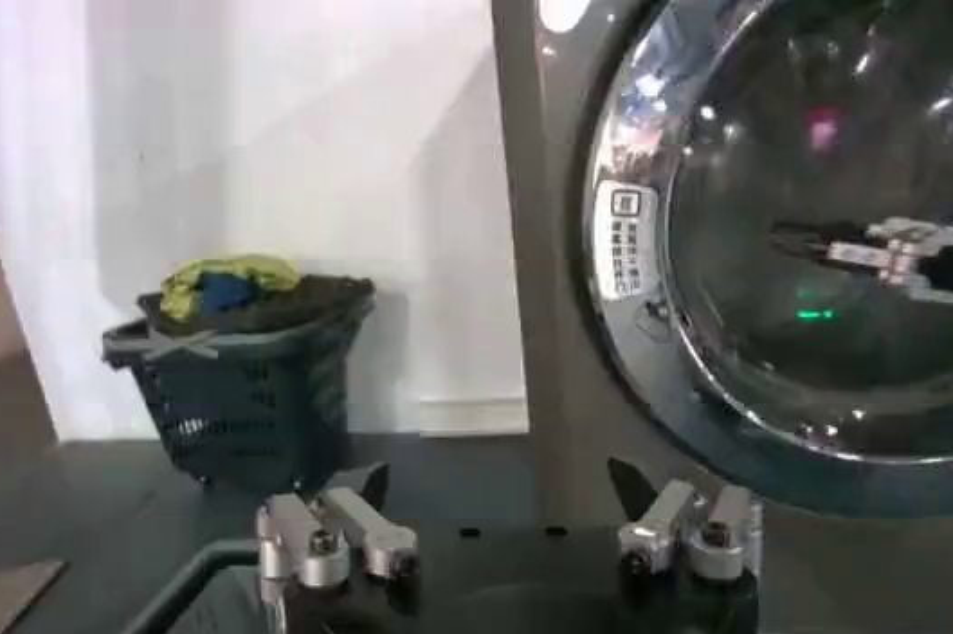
width (the white sticker at (624, 200)) = 5.3 cm.
the white sticker at (624, 200) max extent = 9.7 cm.
